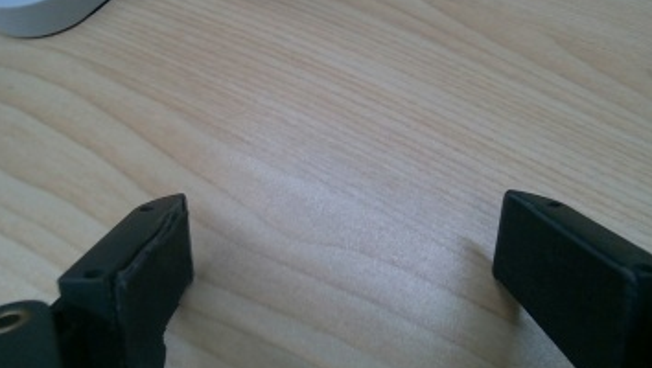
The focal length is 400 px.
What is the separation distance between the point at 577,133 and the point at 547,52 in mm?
36

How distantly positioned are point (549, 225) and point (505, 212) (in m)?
0.013

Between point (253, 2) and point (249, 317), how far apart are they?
11.9 cm

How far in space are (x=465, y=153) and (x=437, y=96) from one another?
23mm

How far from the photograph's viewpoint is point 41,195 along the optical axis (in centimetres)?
11.1

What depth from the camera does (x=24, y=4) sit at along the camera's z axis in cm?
13.4

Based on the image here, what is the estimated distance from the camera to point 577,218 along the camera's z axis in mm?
76

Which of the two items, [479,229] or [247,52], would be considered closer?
[479,229]

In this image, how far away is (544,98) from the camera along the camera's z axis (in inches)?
5.37

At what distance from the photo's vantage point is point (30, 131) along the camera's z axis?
0.122 metres

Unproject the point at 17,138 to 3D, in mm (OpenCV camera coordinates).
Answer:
(-97, -14, 120)

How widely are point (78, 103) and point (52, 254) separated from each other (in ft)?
0.173

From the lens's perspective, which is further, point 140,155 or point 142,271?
point 140,155

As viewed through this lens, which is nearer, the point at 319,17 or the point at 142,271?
the point at 142,271

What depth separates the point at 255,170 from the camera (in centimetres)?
11.8

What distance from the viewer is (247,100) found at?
0.131 metres

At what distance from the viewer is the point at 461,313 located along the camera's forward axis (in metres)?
0.100

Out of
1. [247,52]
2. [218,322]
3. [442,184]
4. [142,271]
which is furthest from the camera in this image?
[247,52]

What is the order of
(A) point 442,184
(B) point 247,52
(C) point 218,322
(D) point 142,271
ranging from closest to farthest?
(D) point 142,271 < (C) point 218,322 < (A) point 442,184 < (B) point 247,52

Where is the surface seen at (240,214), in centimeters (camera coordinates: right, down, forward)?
(-2.4, 0.9, 11.1)

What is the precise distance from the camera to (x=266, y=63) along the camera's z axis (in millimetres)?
140

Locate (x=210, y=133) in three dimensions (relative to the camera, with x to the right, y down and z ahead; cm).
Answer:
(-3.6, -1.6, 12.4)

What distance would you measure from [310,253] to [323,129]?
0.041 m
